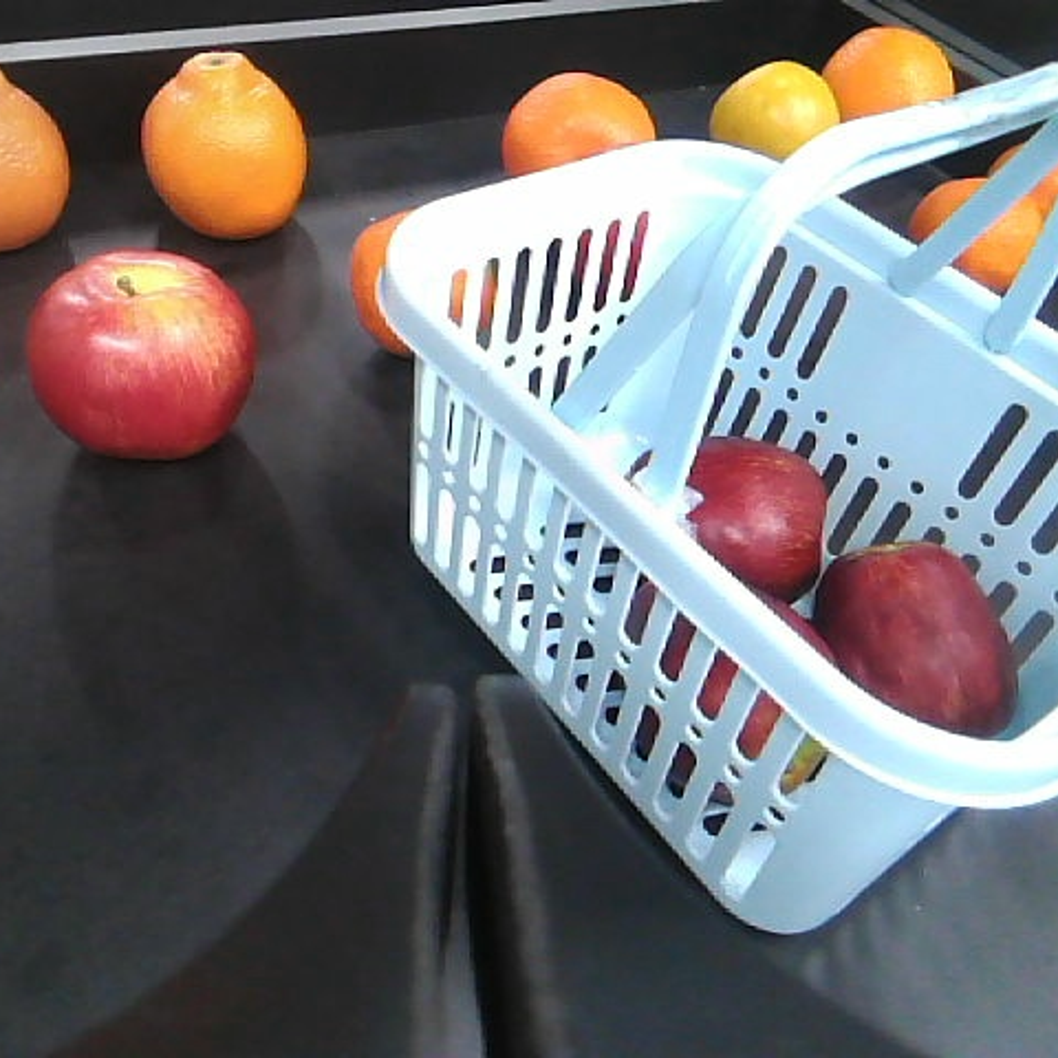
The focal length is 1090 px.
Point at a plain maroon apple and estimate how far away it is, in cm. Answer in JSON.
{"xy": [144, 351], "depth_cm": 45.0}
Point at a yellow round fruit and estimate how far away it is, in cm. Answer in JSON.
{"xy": [781, 104], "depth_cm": 72.2}
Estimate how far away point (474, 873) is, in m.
0.11
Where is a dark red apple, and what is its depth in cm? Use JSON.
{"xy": [761, 512], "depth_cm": 42.4}
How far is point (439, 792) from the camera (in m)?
0.09
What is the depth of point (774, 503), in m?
0.43
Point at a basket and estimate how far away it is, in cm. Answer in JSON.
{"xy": [598, 252], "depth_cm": 46.0}
